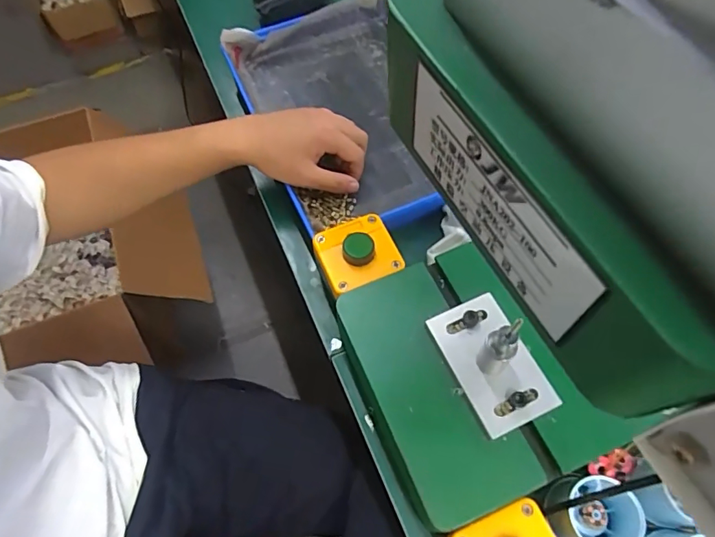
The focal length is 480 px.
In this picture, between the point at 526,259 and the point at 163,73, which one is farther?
the point at 163,73

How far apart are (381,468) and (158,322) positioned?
76.3 cm

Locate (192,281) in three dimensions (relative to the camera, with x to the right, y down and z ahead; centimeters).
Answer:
(-35.0, 2.9, 102.2)

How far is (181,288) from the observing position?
1.019 metres

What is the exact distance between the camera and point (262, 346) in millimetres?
1263

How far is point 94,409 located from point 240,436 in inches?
6.02

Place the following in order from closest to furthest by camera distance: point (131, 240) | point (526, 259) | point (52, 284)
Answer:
point (526, 259) → point (131, 240) → point (52, 284)

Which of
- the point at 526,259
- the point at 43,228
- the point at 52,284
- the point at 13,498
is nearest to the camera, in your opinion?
the point at 526,259

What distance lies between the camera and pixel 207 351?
114.9 centimetres

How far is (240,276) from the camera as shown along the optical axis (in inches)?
51.37

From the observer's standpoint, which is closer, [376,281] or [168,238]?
[376,281]

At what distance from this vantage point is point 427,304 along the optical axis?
402mm

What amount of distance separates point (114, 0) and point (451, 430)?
196.6 cm

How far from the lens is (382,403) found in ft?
1.192

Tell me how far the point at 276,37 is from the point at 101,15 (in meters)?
1.528

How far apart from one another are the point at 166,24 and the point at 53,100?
0.530 meters

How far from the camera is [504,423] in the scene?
0.347 m

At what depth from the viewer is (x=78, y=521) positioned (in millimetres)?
400

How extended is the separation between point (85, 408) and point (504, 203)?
20.43 inches

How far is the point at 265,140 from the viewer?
0.474 meters

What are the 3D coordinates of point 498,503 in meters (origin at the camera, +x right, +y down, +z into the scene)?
(0.098, 0.163, 0.335)

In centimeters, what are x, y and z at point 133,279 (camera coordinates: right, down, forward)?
(-46.7, 2.4, 100.6)

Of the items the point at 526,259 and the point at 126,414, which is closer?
the point at 526,259
